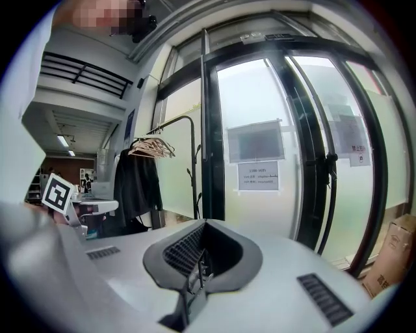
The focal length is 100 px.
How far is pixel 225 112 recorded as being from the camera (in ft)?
2.69

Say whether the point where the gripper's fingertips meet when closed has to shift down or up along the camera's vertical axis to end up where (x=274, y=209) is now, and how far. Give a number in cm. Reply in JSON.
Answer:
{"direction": "down", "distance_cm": 24.1}

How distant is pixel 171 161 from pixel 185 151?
0.24 meters

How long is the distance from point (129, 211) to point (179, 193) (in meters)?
0.54

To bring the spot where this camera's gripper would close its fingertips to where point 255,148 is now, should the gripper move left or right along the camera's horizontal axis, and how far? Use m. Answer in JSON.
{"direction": "right", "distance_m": 0.367}

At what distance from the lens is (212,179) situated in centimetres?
81.8

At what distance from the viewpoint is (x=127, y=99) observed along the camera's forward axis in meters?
1.53

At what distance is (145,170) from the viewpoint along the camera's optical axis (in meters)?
0.92

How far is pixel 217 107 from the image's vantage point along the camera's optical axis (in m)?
0.84

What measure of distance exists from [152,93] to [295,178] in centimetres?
209.7

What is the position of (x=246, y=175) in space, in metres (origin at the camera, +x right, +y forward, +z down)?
(0.297, 0.718, 0.050)

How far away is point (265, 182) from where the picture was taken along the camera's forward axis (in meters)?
0.65

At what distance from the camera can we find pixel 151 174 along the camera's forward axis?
998 mm

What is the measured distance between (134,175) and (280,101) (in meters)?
1.39

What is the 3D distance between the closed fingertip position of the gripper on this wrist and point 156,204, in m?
1.20

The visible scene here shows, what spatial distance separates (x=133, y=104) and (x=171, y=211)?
69.39 inches

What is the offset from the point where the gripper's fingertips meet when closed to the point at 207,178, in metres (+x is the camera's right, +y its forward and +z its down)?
(0.006, 0.690, 0.022)

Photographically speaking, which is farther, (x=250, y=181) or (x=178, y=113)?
(x=178, y=113)

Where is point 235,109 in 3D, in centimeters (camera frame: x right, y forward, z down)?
(24.7, 77.5, -52.5)

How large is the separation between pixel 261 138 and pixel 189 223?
77.3 centimetres

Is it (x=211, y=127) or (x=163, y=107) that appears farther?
(x=163, y=107)

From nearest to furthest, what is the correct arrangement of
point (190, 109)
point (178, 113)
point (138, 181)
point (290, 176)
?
point (290, 176) < point (138, 181) < point (190, 109) < point (178, 113)

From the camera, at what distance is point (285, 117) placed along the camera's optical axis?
577 mm

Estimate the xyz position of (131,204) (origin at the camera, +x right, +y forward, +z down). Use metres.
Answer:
(-0.669, 0.706, 0.315)

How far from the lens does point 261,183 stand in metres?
0.66

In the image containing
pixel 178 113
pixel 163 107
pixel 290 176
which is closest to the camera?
pixel 290 176

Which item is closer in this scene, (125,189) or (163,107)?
(125,189)
